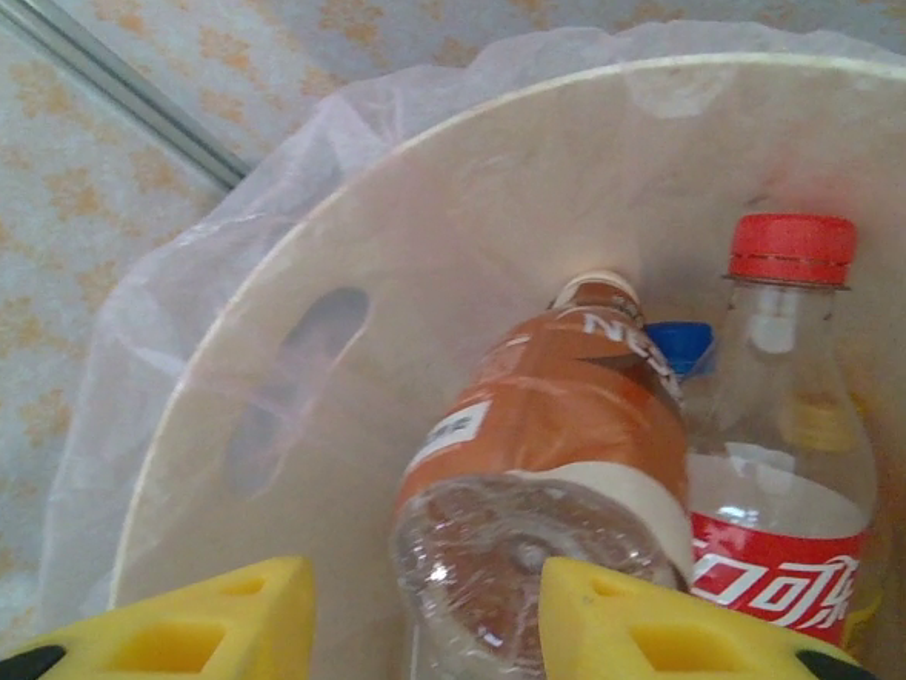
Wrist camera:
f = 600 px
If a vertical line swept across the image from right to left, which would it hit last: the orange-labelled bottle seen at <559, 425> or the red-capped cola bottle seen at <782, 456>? The orange-labelled bottle.
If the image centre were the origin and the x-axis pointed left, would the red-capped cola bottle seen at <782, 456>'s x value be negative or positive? Negative.
